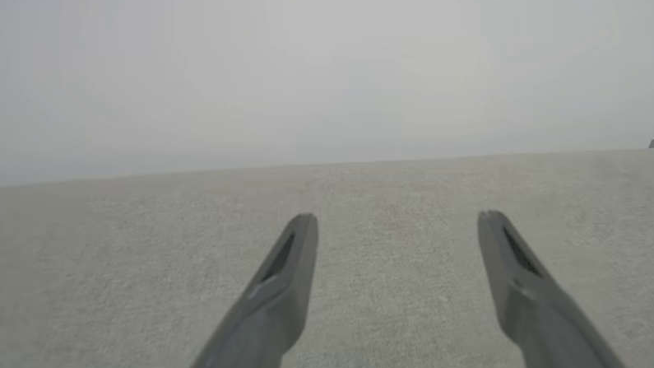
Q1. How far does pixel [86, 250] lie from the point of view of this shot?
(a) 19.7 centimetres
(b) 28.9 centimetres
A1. b

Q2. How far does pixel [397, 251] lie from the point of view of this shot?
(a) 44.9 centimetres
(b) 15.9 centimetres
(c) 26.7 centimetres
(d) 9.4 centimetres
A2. c

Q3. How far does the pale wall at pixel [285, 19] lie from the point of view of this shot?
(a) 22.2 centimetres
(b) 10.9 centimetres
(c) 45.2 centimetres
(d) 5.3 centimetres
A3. c

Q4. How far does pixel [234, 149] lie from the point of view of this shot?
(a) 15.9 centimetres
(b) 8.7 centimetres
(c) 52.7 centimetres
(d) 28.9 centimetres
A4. c

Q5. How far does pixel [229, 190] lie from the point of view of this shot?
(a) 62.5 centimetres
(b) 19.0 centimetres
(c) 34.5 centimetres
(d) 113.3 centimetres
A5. c

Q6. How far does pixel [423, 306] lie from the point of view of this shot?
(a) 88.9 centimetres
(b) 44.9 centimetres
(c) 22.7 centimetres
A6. c

